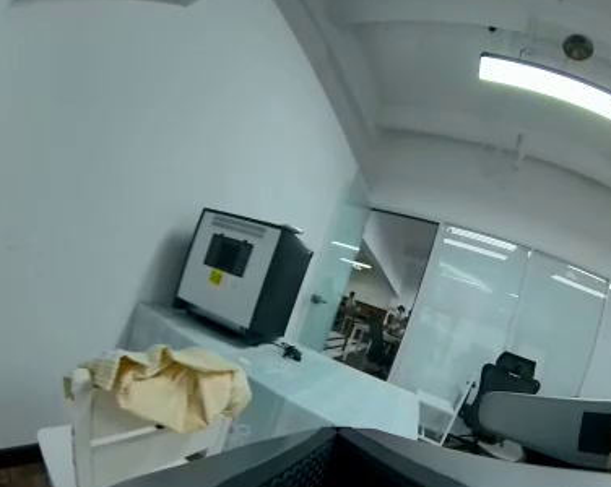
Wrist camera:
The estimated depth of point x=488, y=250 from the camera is 2.32 m.
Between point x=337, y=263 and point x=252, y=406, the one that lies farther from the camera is point x=337, y=263.
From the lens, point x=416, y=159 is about 2.97 m away.
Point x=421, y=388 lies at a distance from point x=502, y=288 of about 1.44 m.
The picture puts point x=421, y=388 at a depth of 2.16 m.
